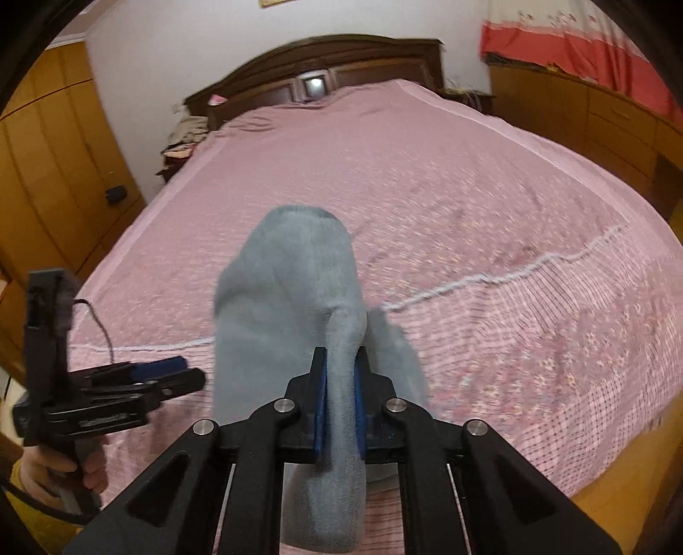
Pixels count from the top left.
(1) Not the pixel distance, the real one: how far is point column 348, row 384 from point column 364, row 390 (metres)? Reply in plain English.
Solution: Close to 0.016 m.
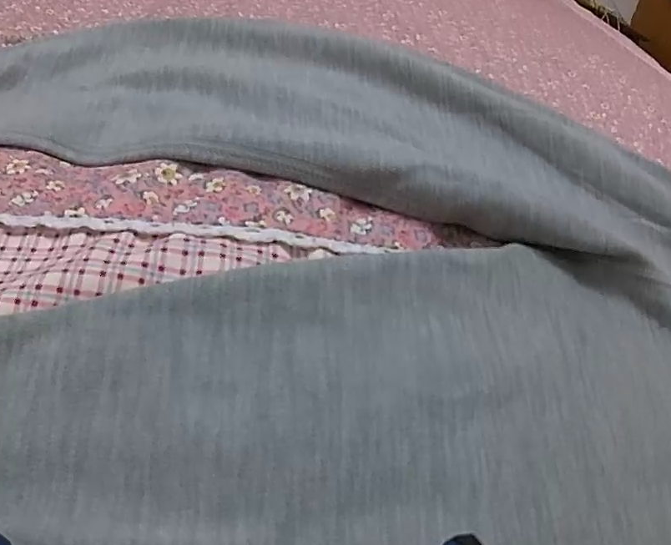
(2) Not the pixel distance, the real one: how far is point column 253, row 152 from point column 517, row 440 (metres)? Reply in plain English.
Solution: Close to 0.153 m.
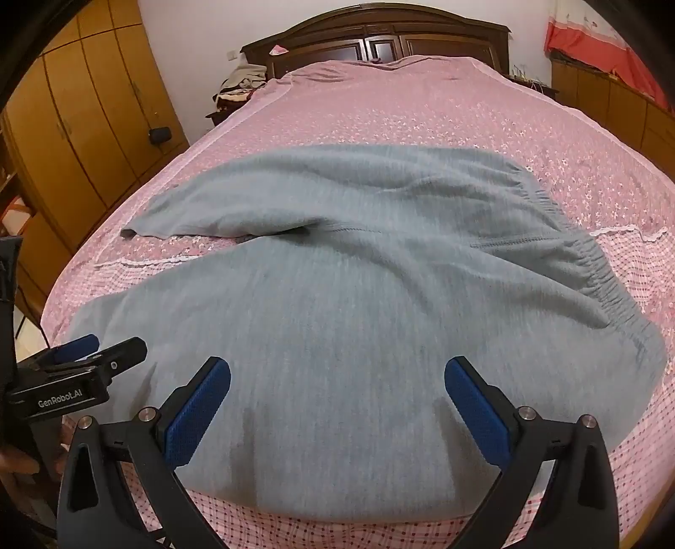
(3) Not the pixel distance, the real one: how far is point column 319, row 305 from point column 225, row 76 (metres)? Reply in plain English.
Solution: Close to 2.316 m.
